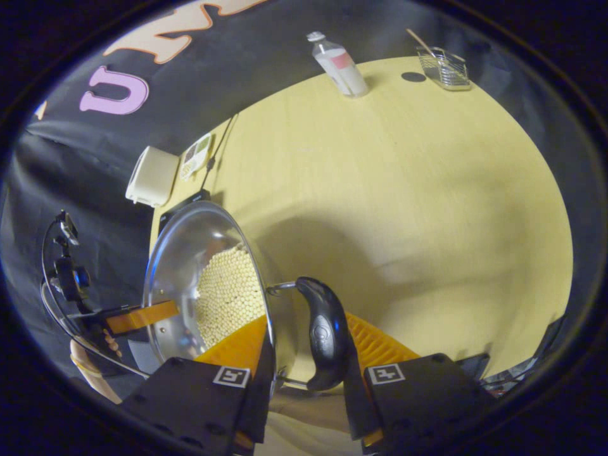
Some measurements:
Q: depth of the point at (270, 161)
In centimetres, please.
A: I'd estimate 41.1 centimetres.
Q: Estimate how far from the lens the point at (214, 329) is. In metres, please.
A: Somewhere near 0.233 metres.
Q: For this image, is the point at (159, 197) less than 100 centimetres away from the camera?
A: yep
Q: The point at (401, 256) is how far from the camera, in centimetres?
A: It's roughly 24.0 centimetres from the lens.
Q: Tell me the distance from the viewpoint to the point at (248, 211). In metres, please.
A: Approximately 0.404 metres.
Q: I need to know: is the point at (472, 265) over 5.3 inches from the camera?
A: yep
